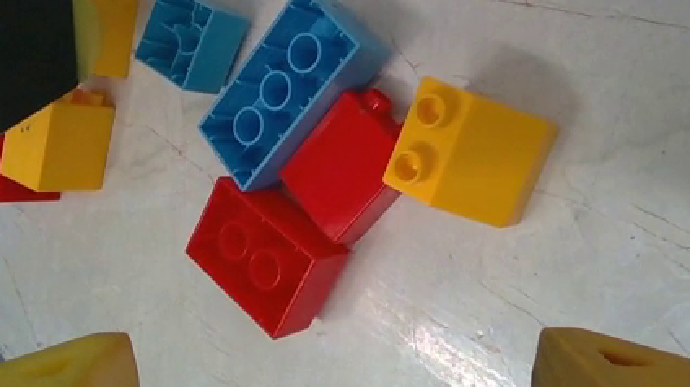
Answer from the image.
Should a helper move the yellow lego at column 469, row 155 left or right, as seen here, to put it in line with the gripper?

left

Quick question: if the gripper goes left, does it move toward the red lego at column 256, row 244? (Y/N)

Y

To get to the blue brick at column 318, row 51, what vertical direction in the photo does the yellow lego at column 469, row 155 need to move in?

up

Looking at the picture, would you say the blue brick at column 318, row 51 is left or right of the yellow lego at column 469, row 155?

left

